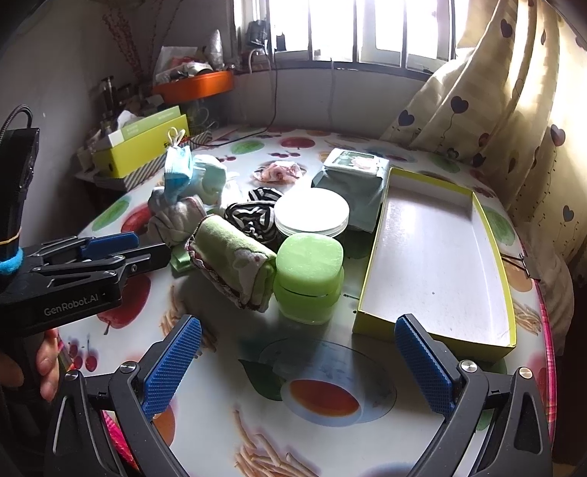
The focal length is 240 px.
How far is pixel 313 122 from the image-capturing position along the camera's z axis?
68.1cm

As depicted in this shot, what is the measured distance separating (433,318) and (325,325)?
0.102 meters

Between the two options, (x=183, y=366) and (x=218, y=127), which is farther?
(x=218, y=127)

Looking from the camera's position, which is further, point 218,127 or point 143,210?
point 218,127

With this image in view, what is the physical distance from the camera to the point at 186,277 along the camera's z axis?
235 millimetres

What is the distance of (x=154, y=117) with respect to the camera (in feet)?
1.626

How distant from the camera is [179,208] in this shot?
0.833 feet

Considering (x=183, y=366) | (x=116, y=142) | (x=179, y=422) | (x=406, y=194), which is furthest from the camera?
(x=116, y=142)

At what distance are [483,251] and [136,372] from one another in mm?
346

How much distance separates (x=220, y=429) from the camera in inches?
4.73

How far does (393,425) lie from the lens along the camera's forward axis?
11.6cm

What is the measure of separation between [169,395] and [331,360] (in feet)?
0.429

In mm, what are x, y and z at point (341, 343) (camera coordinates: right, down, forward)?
(39, 85, 175)

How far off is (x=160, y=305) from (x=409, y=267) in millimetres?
264

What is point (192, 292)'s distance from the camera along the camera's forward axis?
21.9 cm

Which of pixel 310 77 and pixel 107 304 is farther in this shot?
pixel 310 77

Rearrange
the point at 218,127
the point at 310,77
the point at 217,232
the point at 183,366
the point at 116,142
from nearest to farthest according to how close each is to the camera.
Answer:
the point at 183,366 → the point at 217,232 → the point at 116,142 → the point at 310,77 → the point at 218,127

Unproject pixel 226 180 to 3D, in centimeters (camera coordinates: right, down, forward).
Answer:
(-8.6, -7.6, 29.0)

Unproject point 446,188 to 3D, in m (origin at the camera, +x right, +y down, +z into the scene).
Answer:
(0.251, -0.086, 0.322)

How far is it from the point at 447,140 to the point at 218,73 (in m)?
0.715

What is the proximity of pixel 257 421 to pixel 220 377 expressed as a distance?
0.151 feet

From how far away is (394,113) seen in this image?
21.66 inches

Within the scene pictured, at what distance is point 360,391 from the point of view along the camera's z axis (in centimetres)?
14.2
